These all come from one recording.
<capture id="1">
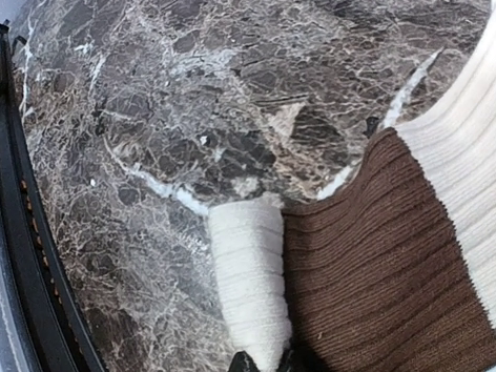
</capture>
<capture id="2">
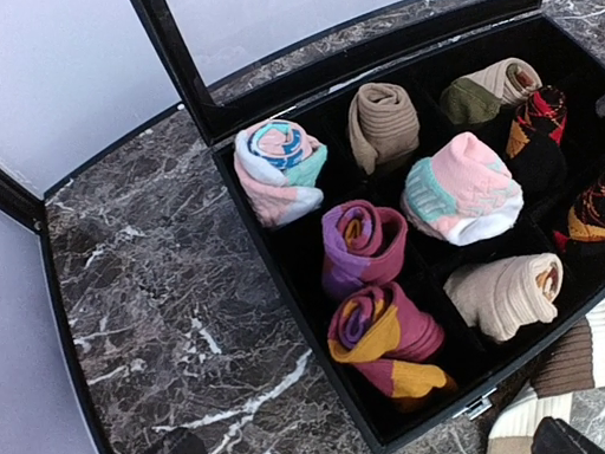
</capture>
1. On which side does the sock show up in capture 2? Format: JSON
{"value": "right"}
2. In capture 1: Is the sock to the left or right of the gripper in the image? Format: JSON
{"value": "right"}
